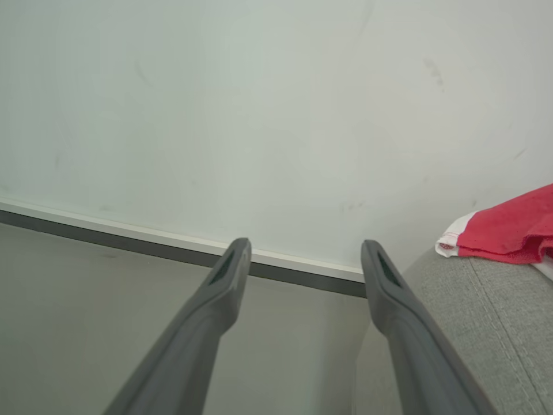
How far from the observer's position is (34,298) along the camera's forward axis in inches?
20.75

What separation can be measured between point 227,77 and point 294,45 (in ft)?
0.357

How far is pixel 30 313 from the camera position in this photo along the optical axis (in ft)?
1.635

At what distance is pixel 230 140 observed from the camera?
0.481 m

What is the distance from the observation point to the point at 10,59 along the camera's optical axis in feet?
1.656

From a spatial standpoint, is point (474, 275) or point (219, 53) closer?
point (474, 275)

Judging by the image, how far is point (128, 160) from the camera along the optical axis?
547mm

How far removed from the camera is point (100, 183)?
58.9cm

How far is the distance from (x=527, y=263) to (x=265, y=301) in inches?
18.02

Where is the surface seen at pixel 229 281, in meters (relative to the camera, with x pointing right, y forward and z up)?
(-0.015, 0.088, -0.023)

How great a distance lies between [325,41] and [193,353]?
1.358ft

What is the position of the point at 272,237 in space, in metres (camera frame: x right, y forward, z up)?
(-0.008, 0.556, -0.058)

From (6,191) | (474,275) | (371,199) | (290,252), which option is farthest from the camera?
(6,191)

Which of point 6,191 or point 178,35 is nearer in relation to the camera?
point 178,35

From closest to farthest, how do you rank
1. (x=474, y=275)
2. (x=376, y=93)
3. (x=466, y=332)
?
(x=466, y=332) → (x=474, y=275) → (x=376, y=93)

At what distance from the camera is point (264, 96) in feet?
1.429

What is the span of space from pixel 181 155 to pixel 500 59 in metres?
0.497

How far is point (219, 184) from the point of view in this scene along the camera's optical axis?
0.526 metres

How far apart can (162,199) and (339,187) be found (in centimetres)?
34.1

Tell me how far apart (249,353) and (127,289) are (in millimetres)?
273

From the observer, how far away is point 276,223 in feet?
1.767

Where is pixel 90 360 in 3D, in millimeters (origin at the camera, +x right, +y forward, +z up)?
(-284, 434, -233)

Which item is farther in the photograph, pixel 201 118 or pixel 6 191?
pixel 6 191
